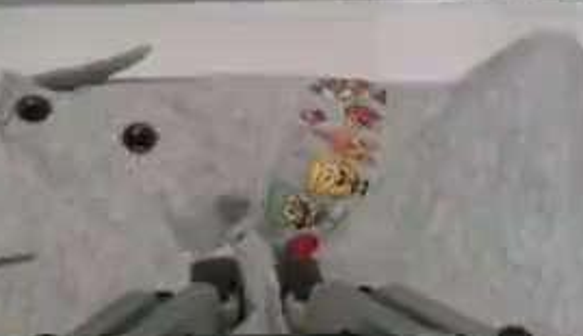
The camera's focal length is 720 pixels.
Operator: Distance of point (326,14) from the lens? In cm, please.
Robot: 52.7 cm
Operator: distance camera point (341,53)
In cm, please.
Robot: 45.2 cm
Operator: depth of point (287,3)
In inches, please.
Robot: 21.9 in
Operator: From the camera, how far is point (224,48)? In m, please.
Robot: 0.470 m
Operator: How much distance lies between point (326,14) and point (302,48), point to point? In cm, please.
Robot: 7.9 cm
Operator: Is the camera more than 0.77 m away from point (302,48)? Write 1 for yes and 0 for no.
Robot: 0
